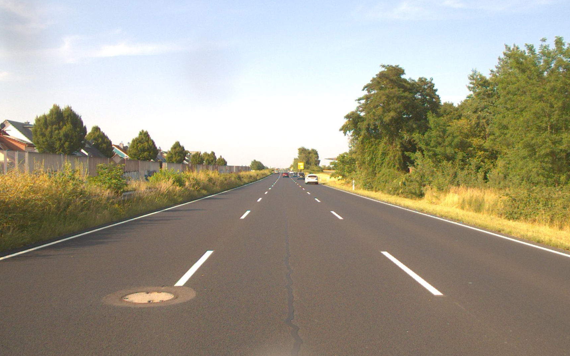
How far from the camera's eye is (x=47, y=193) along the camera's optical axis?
14.3m

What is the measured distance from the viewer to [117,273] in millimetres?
8363

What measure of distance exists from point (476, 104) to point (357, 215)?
111 feet

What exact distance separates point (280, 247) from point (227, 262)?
7.29ft

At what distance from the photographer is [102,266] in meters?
9.02

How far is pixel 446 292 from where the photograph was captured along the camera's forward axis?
23.6 ft

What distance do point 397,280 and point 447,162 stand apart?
39438 millimetres

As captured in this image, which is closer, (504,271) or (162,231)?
(504,271)

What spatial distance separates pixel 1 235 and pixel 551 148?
27.8 meters

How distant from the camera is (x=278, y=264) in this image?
920 centimetres

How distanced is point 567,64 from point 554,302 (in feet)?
96.6

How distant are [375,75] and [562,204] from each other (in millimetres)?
30591

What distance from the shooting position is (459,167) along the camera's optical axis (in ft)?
134

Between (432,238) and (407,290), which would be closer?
(407,290)

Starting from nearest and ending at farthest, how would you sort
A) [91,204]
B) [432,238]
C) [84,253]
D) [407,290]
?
[407,290] < [84,253] < [432,238] < [91,204]

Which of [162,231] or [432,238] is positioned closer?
[432,238]

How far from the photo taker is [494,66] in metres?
51.6

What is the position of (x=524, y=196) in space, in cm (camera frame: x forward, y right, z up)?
(2454, 1104, -84)

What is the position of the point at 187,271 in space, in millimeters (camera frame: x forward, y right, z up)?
(8505, -1530, -1409)

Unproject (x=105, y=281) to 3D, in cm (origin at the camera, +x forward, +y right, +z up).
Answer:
(780, -258, -141)

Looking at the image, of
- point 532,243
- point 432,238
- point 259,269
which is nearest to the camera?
point 259,269

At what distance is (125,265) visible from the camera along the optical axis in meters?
9.16

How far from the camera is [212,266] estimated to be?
9035mm
